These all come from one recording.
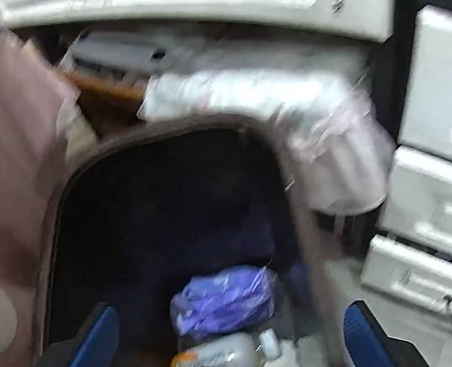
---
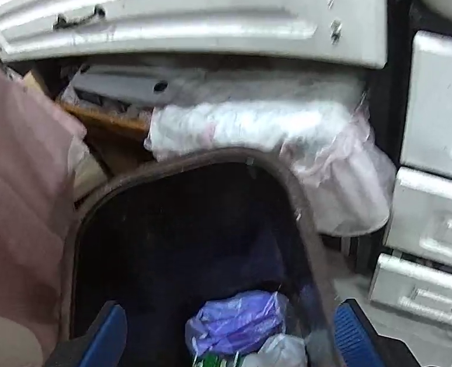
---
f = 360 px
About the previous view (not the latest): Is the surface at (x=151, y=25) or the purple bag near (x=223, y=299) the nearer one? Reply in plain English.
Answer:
It looks like the purple bag near (x=223, y=299) is nearer.
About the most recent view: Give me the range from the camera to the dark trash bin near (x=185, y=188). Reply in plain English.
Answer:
It's 347 millimetres away.
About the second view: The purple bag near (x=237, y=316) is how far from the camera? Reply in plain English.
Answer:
The purple bag near (x=237, y=316) sits about 475 millimetres away.
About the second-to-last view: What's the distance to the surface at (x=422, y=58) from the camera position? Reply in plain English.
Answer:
Approximately 286 millimetres.
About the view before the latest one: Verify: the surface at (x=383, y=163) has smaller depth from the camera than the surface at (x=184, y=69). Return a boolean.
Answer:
True
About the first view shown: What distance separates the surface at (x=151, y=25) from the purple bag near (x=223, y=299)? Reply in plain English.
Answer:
My estimate is 554 millimetres.
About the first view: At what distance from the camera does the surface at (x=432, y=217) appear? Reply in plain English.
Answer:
I'd say 423 millimetres.
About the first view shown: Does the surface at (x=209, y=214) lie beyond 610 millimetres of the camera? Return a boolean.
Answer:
False
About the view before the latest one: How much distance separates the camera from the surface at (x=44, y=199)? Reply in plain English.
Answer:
I'd estimate 305 millimetres.
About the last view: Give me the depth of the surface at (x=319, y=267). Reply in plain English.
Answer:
I'd say 234 millimetres.
